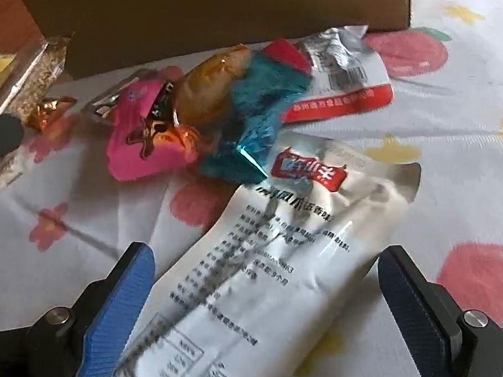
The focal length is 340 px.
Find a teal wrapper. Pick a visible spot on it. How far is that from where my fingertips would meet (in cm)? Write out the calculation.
Where the fingertips would meet: pixel (268, 251), depth ~ 12.9 cm
Teal wrapper: pixel (270, 85), depth ~ 16.6 cm
Forward = object depth - fingertip depth = 16.6 - 12.9 = 3.7 cm
Right of the fingertips ~ 0.1 cm
Down from the fingertips ~ -7.2 cm
Total distance = sqrt(forward**2 + right**2 + down**2) = sqrt(3.7**2 + 0.1**2 + (-7.2)**2) = 8.1 cm
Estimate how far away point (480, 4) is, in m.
0.220
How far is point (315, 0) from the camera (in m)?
0.208
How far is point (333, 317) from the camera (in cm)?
11.1
